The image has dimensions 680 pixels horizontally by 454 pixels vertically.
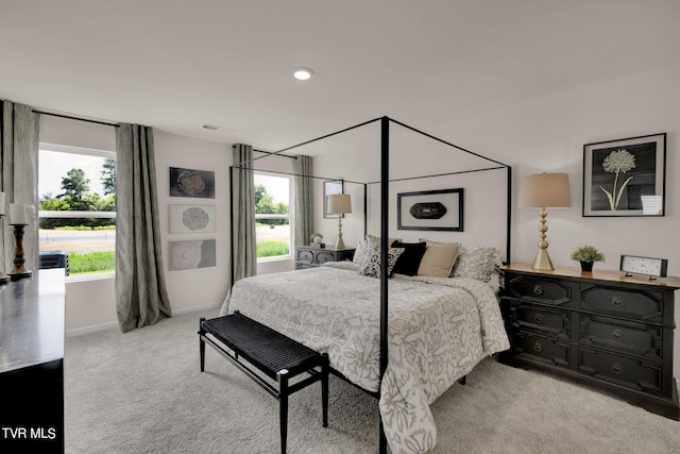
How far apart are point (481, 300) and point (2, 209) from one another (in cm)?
347

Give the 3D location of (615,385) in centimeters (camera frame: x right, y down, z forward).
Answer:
(200, 115, 227)

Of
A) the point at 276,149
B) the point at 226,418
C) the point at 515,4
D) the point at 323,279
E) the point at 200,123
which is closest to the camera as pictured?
the point at 515,4

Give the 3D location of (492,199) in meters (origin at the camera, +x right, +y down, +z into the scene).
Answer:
(1.67, -0.30, 3.42)

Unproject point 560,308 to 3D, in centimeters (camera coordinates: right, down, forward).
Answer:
(177, 66, 252)

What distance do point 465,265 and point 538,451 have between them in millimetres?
1554

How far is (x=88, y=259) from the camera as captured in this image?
3750 millimetres

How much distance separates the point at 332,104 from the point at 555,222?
243cm

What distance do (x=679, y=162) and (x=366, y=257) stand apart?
103 inches

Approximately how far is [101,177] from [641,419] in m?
5.47

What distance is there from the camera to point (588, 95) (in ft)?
9.04

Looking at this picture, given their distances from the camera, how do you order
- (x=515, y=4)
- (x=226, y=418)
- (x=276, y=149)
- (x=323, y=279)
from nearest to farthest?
(x=515, y=4), (x=226, y=418), (x=323, y=279), (x=276, y=149)

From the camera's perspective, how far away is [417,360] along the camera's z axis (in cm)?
188

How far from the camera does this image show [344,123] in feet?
12.3

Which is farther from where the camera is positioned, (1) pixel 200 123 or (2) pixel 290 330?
(1) pixel 200 123

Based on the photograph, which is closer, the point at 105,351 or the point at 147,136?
the point at 105,351

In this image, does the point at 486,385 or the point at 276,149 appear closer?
the point at 486,385

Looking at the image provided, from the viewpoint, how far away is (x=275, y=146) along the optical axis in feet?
15.9

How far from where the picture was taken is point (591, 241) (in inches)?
109

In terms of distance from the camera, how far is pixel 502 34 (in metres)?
1.96

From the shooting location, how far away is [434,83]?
264cm

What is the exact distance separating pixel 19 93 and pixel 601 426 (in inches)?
206

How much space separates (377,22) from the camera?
1.84 meters
